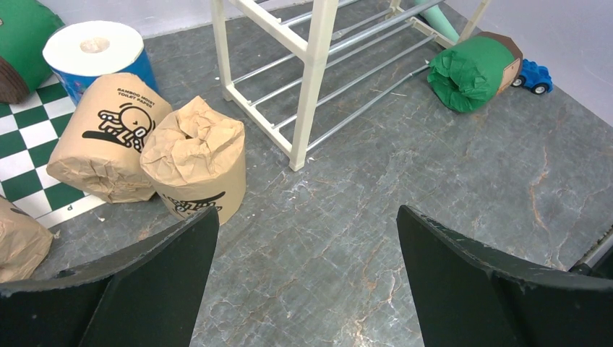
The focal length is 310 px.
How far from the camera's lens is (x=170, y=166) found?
11.76 inches

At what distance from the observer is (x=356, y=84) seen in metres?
0.58

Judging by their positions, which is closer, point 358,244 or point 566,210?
point 358,244

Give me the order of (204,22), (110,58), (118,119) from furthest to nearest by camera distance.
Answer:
(204,22)
(110,58)
(118,119)

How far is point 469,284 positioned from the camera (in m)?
0.08

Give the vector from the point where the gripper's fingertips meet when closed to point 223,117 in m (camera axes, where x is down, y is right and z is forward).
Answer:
(-0.082, -0.097, 0.199)

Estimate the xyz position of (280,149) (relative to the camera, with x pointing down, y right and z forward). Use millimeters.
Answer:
(-39, -47, 477)

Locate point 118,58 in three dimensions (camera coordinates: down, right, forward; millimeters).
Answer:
(-146, -243, 391)

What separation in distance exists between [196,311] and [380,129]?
1.504 feet

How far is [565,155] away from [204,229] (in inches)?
26.16

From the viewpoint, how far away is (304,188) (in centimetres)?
44.7

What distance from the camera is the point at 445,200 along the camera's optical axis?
1.540 feet

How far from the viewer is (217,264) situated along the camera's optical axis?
37.3 centimetres

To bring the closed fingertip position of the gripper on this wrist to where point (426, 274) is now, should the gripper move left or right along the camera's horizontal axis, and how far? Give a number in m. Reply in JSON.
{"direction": "right", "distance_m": 0.044}

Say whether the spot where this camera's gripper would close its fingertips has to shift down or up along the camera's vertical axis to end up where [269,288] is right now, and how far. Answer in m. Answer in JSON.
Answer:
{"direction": "down", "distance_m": 0.115}

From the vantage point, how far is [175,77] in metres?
0.53

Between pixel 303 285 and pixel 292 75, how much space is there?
1.215 feet

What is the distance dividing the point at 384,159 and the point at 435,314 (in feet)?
1.32

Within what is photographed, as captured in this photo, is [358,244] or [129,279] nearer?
[129,279]

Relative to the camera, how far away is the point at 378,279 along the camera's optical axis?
39.1cm

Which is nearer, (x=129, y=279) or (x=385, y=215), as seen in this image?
(x=129, y=279)

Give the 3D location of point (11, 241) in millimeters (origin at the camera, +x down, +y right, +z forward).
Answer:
(63, -283, 292)

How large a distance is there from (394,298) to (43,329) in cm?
37.9

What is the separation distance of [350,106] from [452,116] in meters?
0.19

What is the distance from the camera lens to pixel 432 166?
50.1cm

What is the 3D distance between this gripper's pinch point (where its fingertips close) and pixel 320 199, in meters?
0.29

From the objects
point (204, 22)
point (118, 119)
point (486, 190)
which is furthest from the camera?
point (204, 22)
